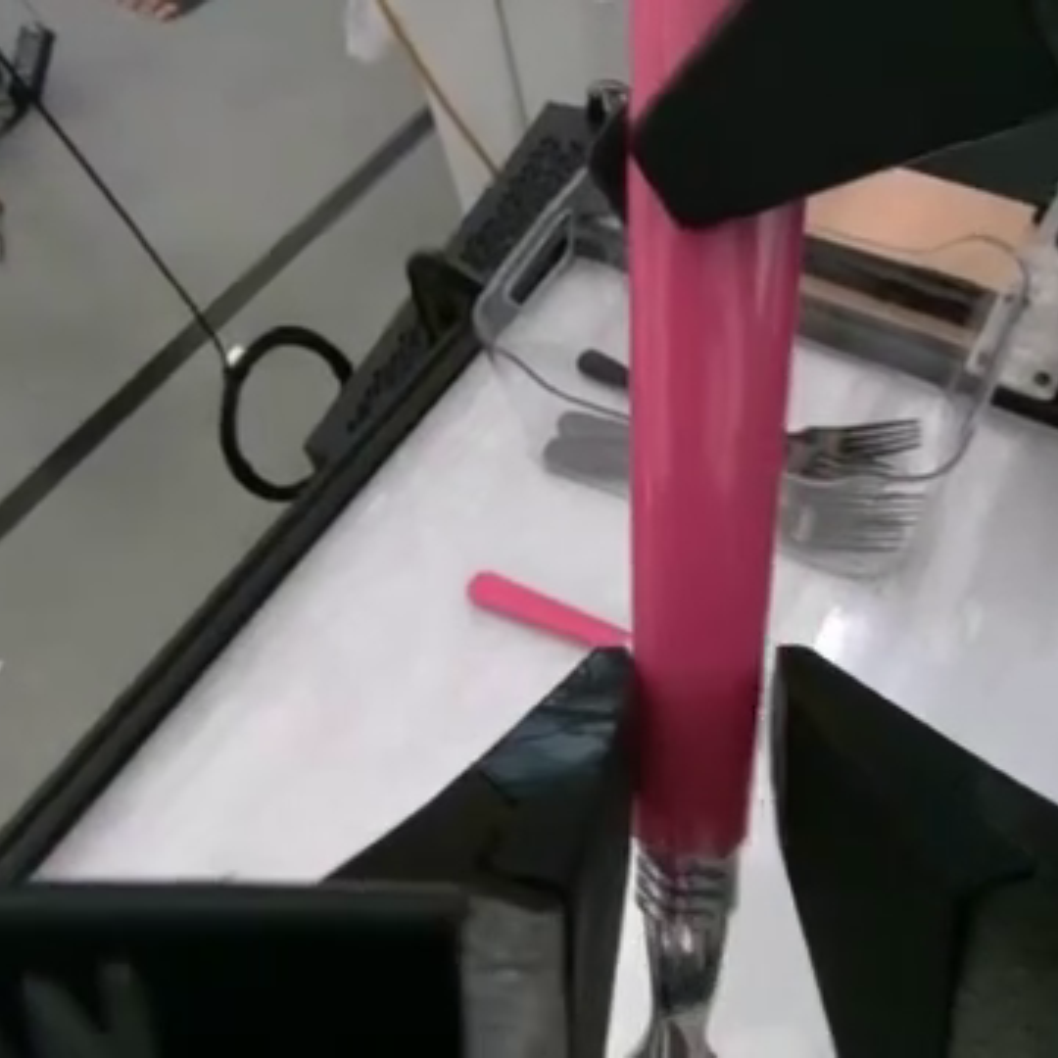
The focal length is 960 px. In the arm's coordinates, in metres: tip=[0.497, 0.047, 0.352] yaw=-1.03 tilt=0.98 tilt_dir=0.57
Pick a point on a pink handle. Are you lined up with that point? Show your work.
Pink handle: pixel (504, 598)
Going straight down, the gripper lands at: (695, 704)
Gap right in the image ≈ -0.083 m
Gap up in the image ≈ 0.225 m
Image right, in the arm's axes = (cos(yaw), sin(yaw)) = (cos(-1.03), sin(-1.03)) = (0.515, -0.857)
Image up, in the arm's axes = (-sin(yaw), cos(yaw)) = (0.857, 0.515)
Move = gap right * image right + gap up * image up = -0.083 * (0.515, -0.857) + 0.225 * (0.857, 0.515) = (0.150, 0.187) m
Target = tip + move = (0.497, 0.047) + (0.150, 0.187) = (0.647, 0.234) m
Distance to move = sqrt(0.150^2 + 0.187^2) = 0.240 m
Lined up (within 0.02 m)? 0.240 >= 0.02, so no
